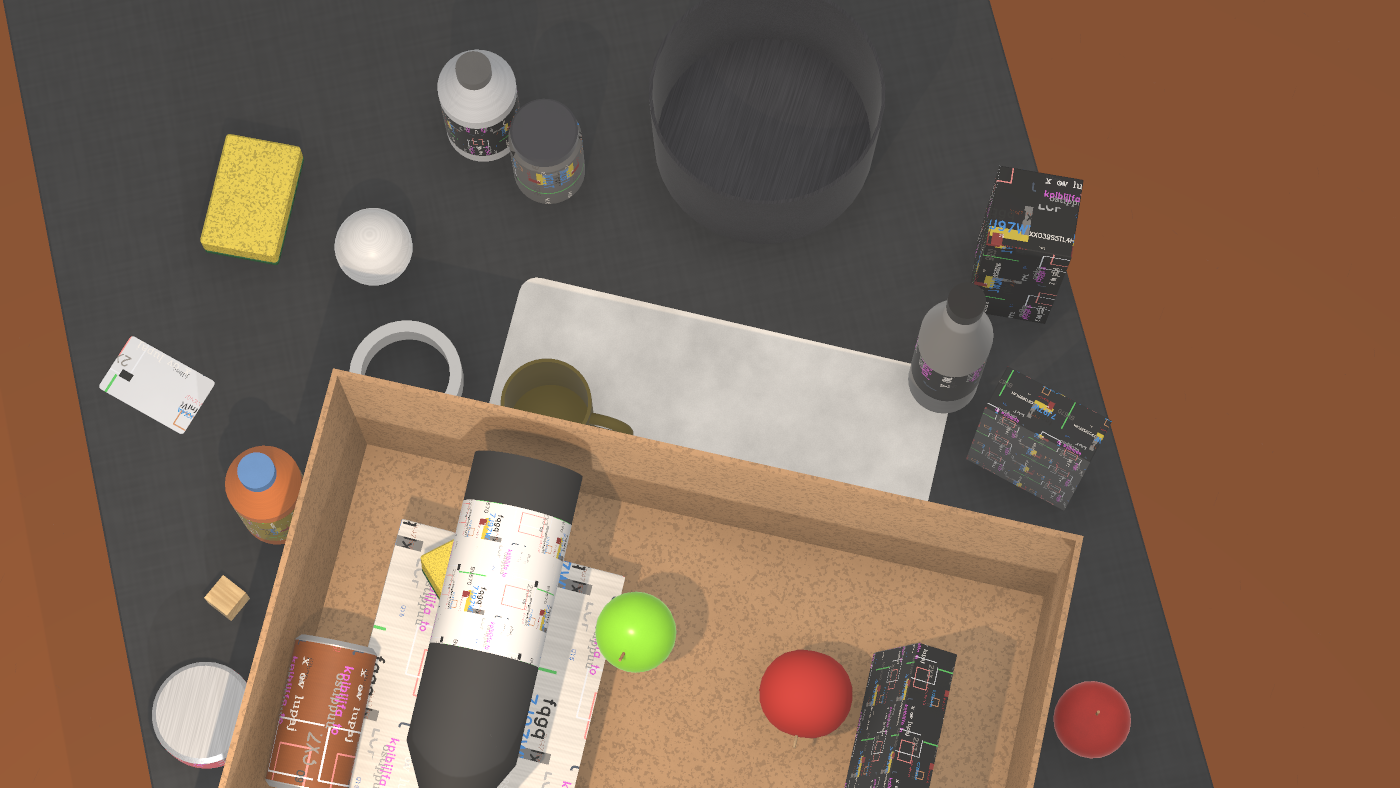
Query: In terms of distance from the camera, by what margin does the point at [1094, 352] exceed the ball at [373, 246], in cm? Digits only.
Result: 89
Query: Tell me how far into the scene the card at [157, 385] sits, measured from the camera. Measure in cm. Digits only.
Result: 253
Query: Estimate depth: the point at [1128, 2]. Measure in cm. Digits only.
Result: 351
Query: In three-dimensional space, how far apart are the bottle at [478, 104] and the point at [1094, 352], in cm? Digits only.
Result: 113
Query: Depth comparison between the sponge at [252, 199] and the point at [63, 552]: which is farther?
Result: point at [63, 552]
